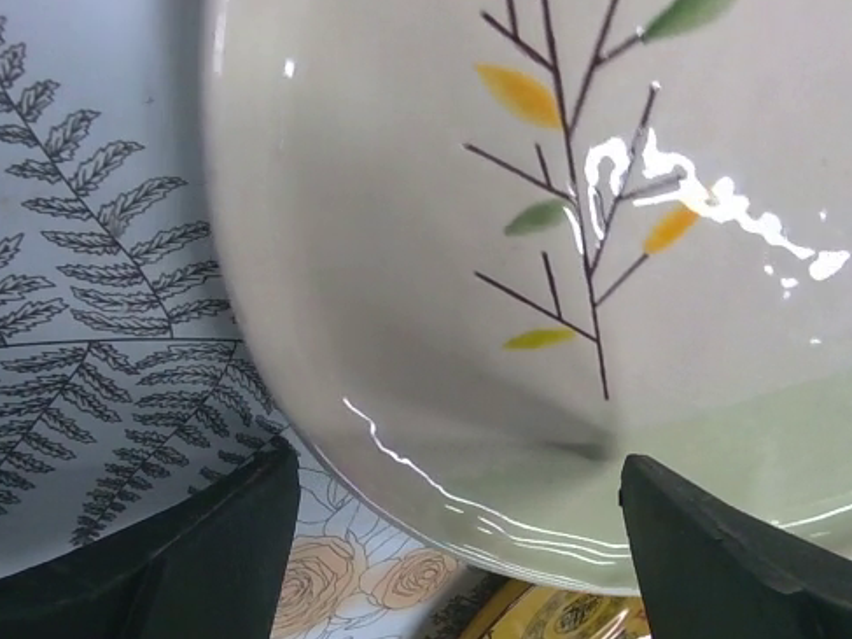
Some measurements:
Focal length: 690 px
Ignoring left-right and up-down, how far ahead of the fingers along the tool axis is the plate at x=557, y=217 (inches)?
~0.9 inches
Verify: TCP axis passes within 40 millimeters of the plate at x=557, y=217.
no
